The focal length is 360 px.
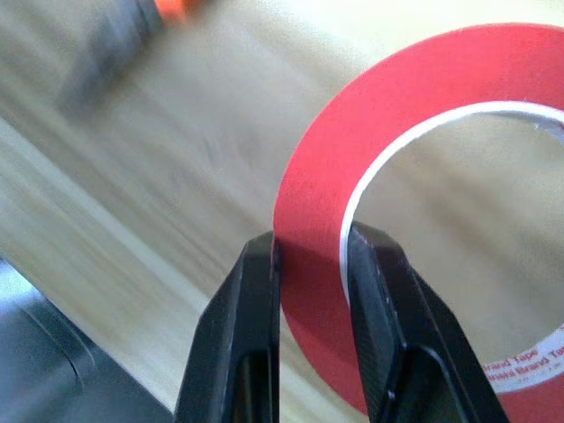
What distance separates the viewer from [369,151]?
94mm

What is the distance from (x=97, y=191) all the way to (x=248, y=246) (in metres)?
0.129

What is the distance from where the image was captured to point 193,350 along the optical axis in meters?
0.063

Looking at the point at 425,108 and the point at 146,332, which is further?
the point at 146,332

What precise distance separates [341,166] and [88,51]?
0.157m

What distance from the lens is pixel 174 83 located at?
175 mm

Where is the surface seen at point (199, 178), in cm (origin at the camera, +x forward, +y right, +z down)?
(17.5, -4.1, -1.6)

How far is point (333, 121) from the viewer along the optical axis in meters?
0.094

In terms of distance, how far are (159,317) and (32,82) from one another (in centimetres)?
13.8

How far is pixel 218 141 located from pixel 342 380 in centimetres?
12.3

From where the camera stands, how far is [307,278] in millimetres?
93

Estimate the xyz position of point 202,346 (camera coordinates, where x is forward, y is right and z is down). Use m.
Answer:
(0.063, -0.014, 0.024)

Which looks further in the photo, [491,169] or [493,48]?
[491,169]

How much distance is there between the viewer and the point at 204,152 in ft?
0.574

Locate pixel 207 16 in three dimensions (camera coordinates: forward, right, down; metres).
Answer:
(0.174, -0.037, -0.096)

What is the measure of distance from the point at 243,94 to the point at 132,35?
62mm

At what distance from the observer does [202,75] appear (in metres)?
0.175

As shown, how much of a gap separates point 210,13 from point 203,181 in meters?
0.083

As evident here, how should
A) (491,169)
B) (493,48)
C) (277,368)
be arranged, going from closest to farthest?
(277,368) < (493,48) < (491,169)

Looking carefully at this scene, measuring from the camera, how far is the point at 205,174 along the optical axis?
0.175 metres

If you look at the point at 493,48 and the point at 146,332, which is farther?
the point at 146,332

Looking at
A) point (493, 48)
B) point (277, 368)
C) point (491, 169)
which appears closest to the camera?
point (277, 368)

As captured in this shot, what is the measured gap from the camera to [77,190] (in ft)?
0.592
